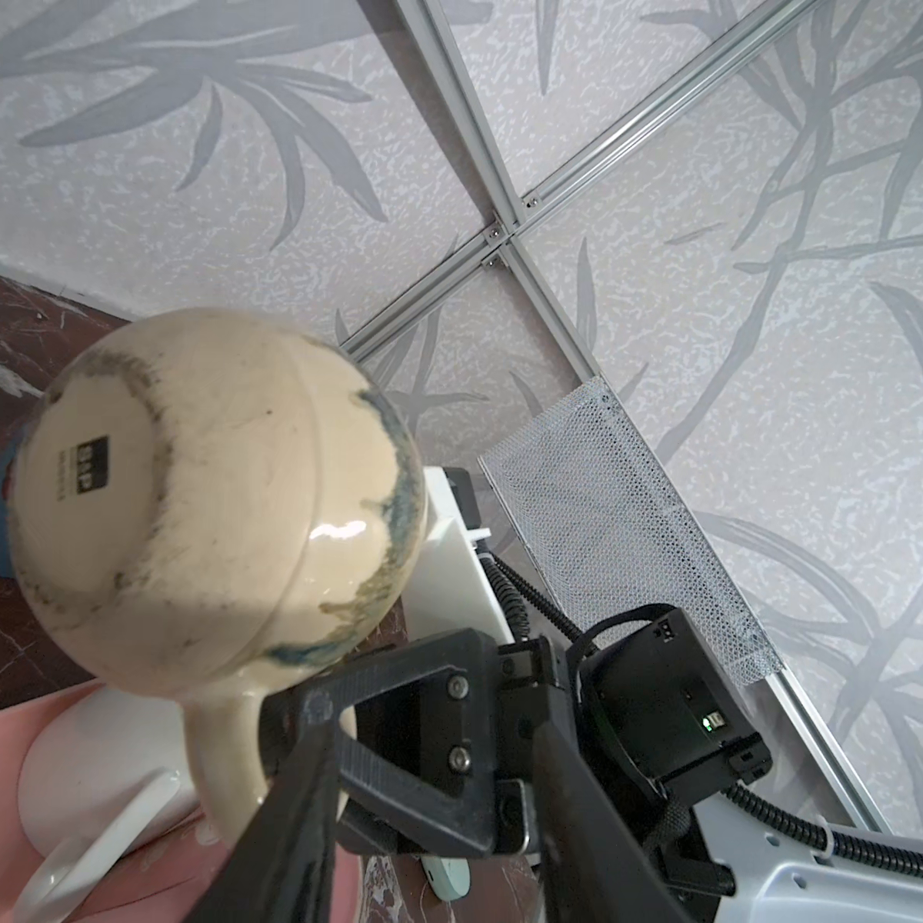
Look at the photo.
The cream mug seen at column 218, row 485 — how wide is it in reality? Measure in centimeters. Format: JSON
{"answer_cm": 8.8}
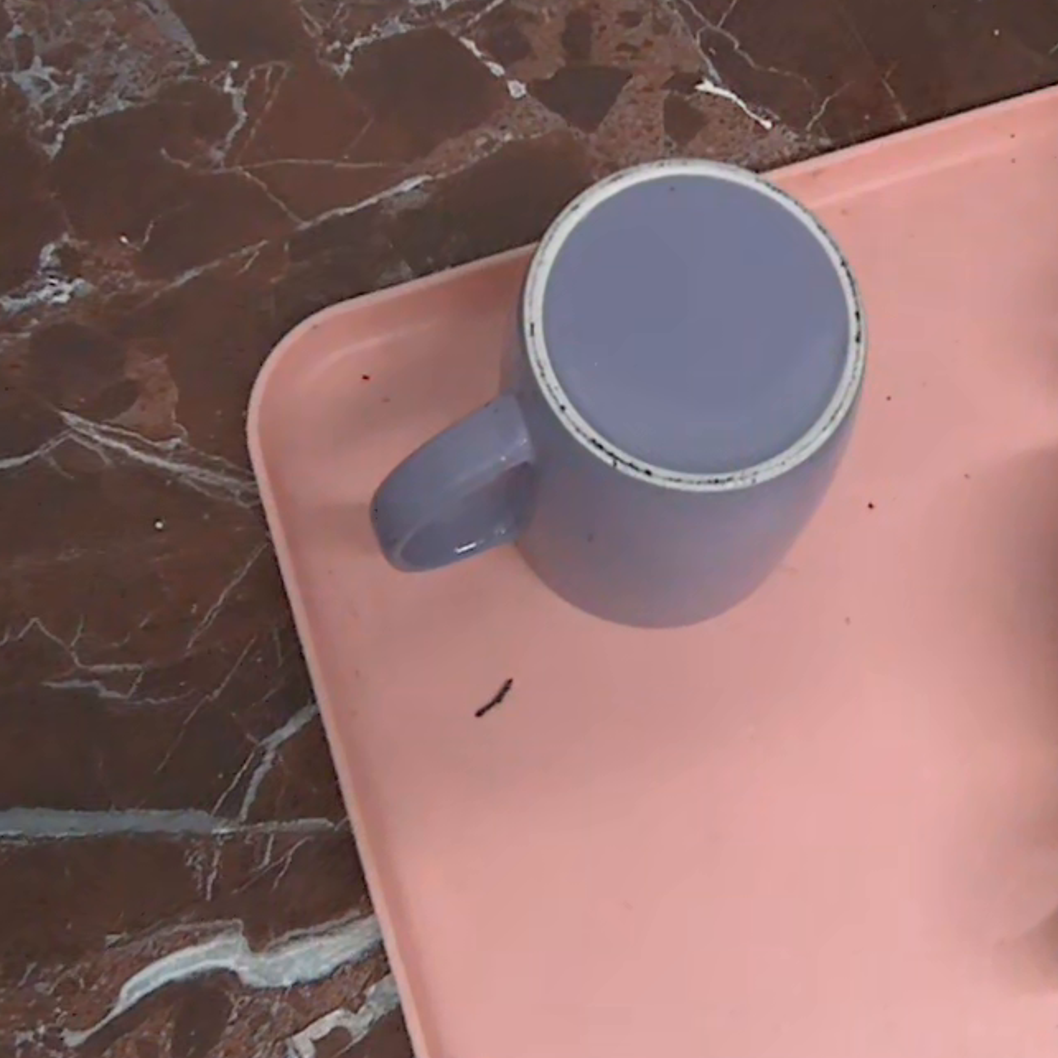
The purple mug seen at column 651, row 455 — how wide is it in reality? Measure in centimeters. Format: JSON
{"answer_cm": 7.3}
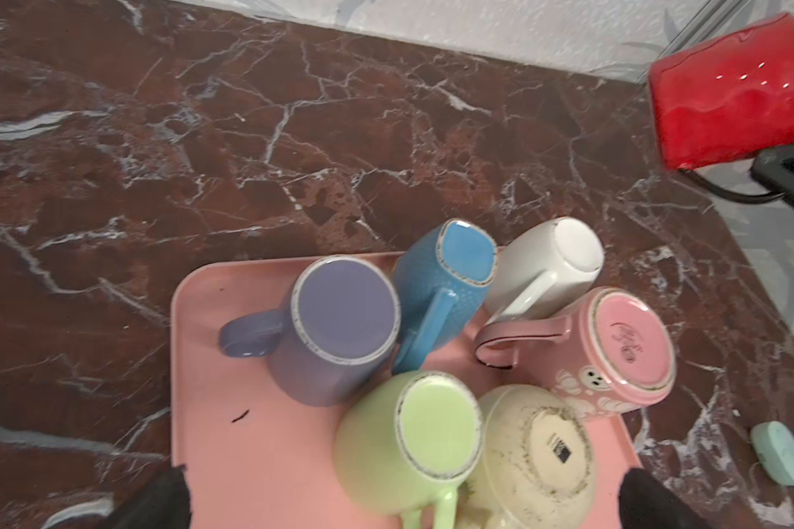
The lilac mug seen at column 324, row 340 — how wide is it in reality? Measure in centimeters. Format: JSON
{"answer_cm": 7.5}
